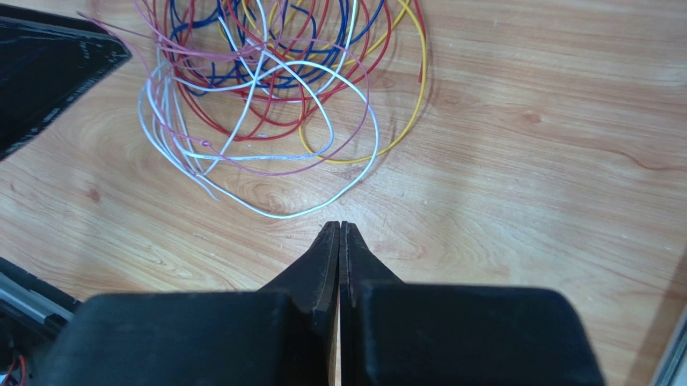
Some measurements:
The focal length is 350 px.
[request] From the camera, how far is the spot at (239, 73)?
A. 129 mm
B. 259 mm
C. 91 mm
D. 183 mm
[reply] B
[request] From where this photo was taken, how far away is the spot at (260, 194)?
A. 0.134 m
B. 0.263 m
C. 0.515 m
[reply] B
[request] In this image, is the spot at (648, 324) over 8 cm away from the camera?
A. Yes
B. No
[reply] A
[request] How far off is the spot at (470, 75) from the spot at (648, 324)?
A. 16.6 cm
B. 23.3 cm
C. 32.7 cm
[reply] A
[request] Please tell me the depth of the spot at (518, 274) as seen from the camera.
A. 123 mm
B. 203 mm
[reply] B
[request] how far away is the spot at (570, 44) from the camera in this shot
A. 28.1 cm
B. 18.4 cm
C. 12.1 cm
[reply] B
